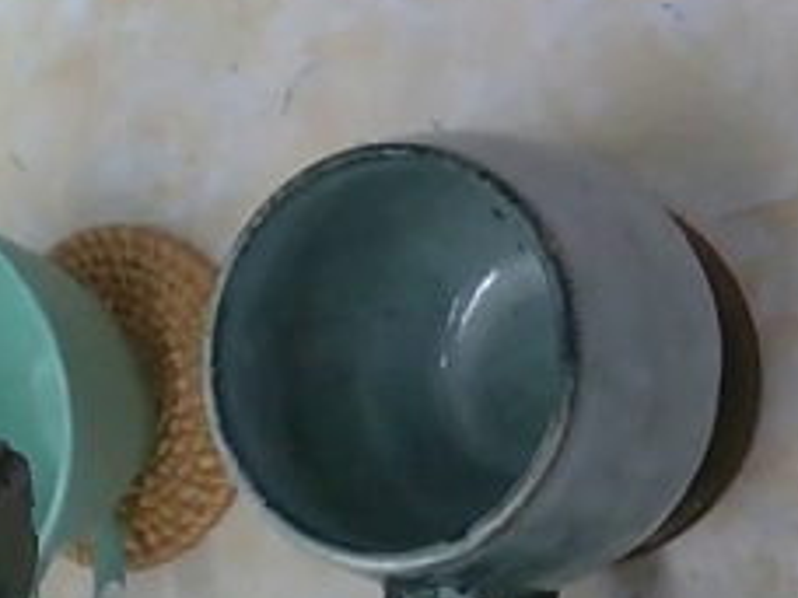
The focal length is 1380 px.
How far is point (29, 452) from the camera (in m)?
0.39
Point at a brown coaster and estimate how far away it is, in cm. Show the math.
Location: (148, 274)
Edge pixels: (123, 228), (202, 536)
Apparent span = √((202 - 123)² + (536 - 228)²) = 318 px
True span ≈ 9.1 cm
Distance from the camera = focal length · true span / apparent span = 1380 · 9.1 / 318 = 39.5 cm
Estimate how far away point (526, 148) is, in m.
0.27
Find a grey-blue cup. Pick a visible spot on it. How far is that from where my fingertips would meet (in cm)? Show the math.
Where the fingertips would meet: at (427, 453), depth ≈ 14.9 cm
Grey-blue cup: at (467, 326), depth ≈ 33.5 cm
Ahead = object depth - fingertip depth = 33.5 - 14.9 = 18.6 cm
Right of the fingertips ≈ 0.5 cm
Down from the fingertips ≈ -0.6 cm
Straight-line distance = √(ahead² + right² + down²) = √(18.6² + 0.5² + (-0.6)²) = 18.6 cm
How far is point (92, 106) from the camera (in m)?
0.41
